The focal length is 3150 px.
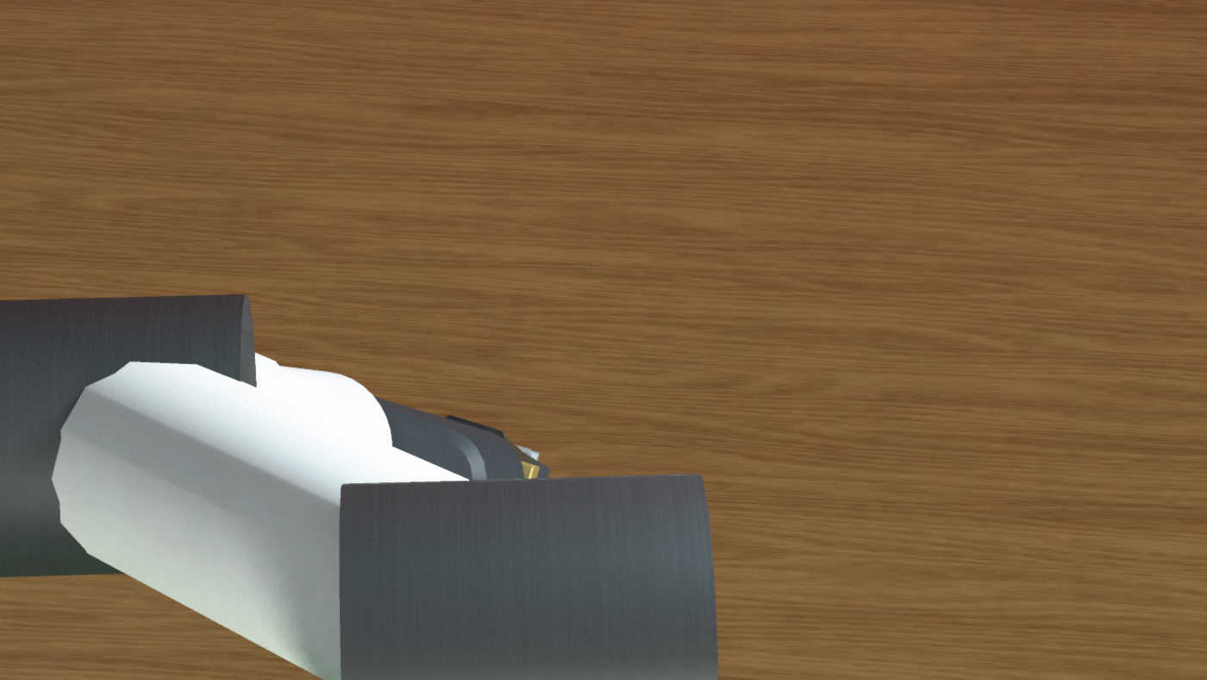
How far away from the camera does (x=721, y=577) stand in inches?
84.00

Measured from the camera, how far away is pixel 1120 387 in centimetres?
224.7

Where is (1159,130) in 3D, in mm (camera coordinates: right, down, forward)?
(425, -160, 2409)

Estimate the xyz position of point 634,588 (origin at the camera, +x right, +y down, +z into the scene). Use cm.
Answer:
(0.6, 4.6, 58.8)

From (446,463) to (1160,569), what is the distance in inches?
53.85

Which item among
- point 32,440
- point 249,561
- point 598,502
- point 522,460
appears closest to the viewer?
point 598,502

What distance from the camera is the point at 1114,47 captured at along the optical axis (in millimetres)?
2466

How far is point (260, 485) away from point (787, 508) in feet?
5.049

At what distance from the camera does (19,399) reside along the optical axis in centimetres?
69.9

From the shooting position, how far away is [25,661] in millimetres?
2079

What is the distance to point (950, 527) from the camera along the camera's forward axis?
2165mm

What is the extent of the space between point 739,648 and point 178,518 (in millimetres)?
1455

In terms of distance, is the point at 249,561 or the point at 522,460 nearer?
the point at 249,561

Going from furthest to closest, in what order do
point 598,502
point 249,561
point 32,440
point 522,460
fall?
point 522,460 → point 32,440 → point 249,561 → point 598,502

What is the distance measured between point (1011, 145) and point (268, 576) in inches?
71.20

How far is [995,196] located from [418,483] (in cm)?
178.7

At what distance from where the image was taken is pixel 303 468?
2.120 ft

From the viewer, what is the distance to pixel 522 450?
99.3 centimetres

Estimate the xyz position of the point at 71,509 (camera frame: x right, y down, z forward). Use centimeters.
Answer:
(-11.7, 3.7, 69.7)

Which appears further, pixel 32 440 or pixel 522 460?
pixel 522 460

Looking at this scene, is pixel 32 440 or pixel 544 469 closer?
pixel 32 440

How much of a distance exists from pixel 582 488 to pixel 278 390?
7.36 inches

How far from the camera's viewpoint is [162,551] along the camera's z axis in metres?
0.669
